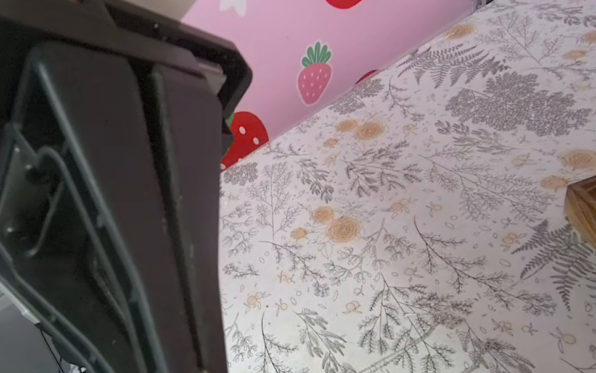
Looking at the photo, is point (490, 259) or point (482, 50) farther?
point (482, 50)

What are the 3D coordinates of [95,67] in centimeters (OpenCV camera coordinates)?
(-4.2, -2.3, 8.2)

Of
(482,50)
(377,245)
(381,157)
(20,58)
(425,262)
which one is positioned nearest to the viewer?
(20,58)

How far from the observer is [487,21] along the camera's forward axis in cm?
78.8

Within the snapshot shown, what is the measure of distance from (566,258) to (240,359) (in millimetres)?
320

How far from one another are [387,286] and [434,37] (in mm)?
478

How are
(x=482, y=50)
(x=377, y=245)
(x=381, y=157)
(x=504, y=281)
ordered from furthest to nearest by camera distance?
(x=482, y=50) → (x=381, y=157) → (x=377, y=245) → (x=504, y=281)

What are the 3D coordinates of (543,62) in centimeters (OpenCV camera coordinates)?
(30.6, -14.1, 66.9)

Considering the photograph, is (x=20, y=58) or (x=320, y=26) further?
(x=320, y=26)

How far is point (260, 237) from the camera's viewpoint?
0.573 m

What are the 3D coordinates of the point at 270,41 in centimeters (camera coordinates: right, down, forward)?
(-5.4, -21.5, 72.3)

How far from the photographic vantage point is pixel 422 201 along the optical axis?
54.5 cm

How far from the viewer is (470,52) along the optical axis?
74.0 cm

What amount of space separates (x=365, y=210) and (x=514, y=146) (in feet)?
0.575

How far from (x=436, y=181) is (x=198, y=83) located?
495 mm

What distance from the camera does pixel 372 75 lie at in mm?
853

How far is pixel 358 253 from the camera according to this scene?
509 millimetres

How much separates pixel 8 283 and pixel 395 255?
44.4 cm

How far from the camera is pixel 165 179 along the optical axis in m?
0.088

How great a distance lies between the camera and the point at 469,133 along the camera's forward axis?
0.609 metres

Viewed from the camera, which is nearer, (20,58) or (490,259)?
(20,58)

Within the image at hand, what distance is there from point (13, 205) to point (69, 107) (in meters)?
0.034

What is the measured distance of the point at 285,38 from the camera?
733 mm
